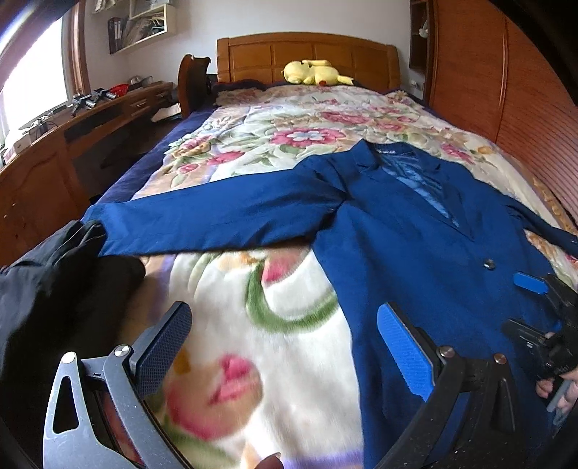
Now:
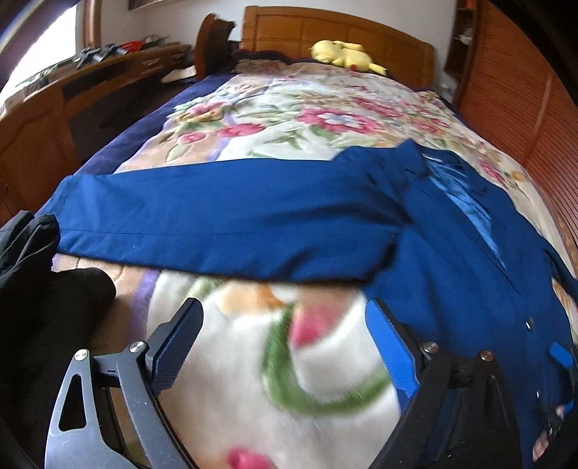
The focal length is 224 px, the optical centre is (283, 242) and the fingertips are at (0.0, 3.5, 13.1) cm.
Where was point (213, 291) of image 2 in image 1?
[212, 260]
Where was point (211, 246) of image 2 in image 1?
[208, 233]
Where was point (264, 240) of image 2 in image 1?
[243, 223]
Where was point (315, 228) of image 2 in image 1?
[275, 211]
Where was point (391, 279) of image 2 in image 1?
[329, 235]
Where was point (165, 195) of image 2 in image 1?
[174, 209]
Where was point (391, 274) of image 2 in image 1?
[330, 232]
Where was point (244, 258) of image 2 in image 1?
[230, 236]
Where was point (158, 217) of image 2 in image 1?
[172, 222]
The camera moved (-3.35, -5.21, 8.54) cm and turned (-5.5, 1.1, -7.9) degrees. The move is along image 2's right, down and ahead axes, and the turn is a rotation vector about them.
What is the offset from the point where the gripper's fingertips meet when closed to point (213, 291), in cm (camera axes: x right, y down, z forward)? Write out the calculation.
In image 1: (212, 260)
Lens distortion: small
Corrected for the turn = (212, 260) rotated by (5.5, -1.1, 7.9) degrees = (207, 228)
Parallax in y = 228 - 291 = -63 px
Pixels from centre = 228 - 242 = -14 px
Depth = (focal length · move down - pixels from centre · move ahead) / parallax = (224 · (-5.21) - (-14) · 8.54) / (-63) = (-1167.04 - (-119.56)) / (-63) = -1047.48 / (-63) = 16.6 cm
Right of the camera ≈ -5.5 cm
Down from the camera ≈ 3.8 cm
From the fingertips = (right, down, depth) - fingertips = (-5.5, 3.8, 16.6) - (0.0, 3.5, 13.1) = (-5.5, 0.3, 3.5) cm
Between the fingers? no
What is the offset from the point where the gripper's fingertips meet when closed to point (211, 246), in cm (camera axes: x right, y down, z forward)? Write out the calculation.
In image 1: (208, 233)
Lens distortion: small
Corrected for the turn = (208, 233) rotated by (5.5, -1.1, 7.9) degrees = (206, 200)
Parallax in y = 200 - 246 = -46 px
Pixels from centre = 200 - 242 = -42 px
Depth = (focal length · move down - pixels from centre · move ahead) / parallax = (224 · (-5.21) - (-42) · 8.54) / (-46) = (-1167.04 - (-358.68)) / (-46) = -808.36 / (-46) = 17.6 cm
Right of the camera ≈ -5.9 cm
Down from the camera ≈ 0.3 cm
From the fingertips = (right, down, depth) - fingertips = (-5.9, 0.3, 17.6) - (0.0, 3.5, 13.1) = (-5.9, -3.2, 4.5) cm
Between the fingers? no
